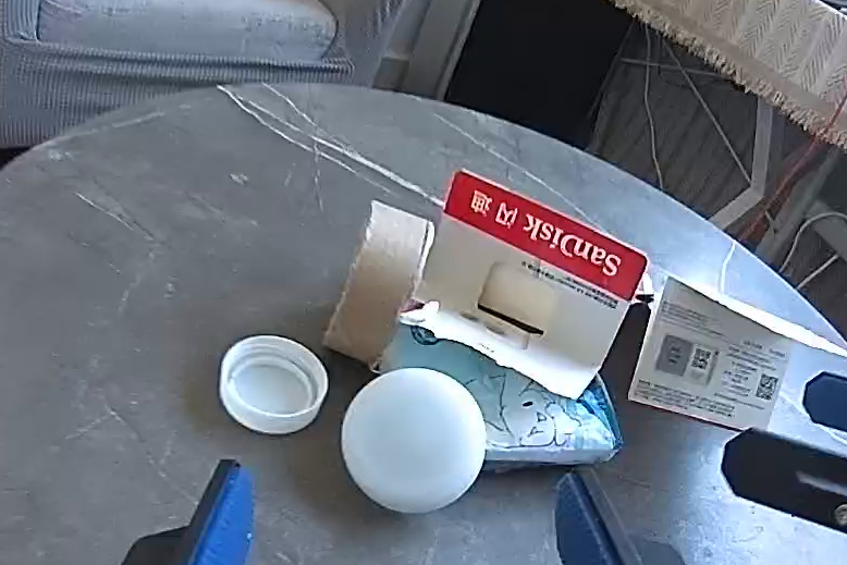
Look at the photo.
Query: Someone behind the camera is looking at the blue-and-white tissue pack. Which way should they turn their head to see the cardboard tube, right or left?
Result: Left
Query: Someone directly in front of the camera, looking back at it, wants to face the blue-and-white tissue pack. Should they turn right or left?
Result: Left
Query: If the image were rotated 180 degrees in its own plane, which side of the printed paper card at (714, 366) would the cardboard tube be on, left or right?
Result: Right
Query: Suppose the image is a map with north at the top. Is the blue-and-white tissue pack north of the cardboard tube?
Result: No
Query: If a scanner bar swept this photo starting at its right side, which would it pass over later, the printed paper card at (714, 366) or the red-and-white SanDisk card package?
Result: The red-and-white SanDisk card package
